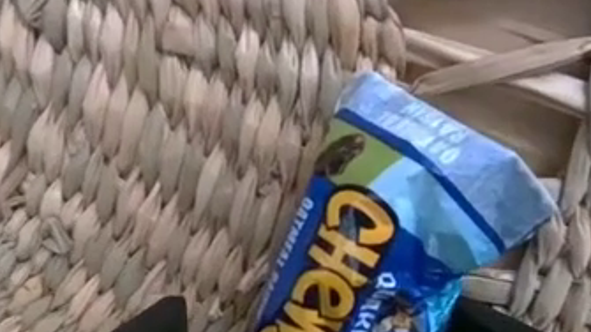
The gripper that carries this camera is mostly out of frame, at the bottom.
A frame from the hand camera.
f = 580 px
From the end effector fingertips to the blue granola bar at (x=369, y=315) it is 1.9 centimetres.
